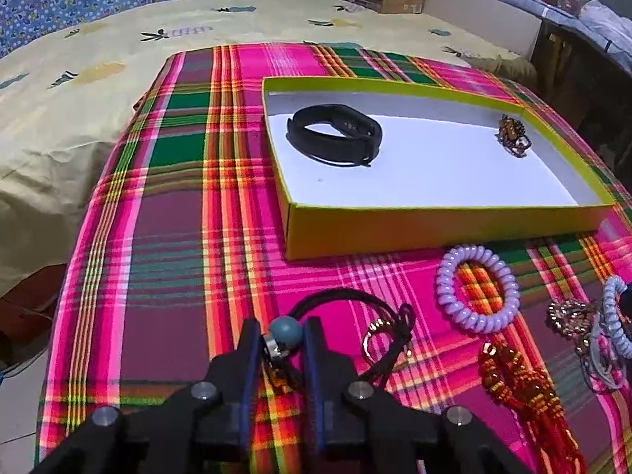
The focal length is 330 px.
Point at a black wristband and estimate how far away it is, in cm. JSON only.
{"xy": [358, 143], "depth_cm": 19.6}
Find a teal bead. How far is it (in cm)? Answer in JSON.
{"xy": [285, 329], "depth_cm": 11.6}
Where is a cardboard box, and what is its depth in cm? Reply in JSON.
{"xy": [441, 182], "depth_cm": 19.8}
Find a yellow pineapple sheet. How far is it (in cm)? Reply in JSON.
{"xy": [18, 220], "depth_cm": 35.3}
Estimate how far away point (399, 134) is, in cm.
23.4
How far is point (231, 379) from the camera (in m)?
0.082
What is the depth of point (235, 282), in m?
0.144
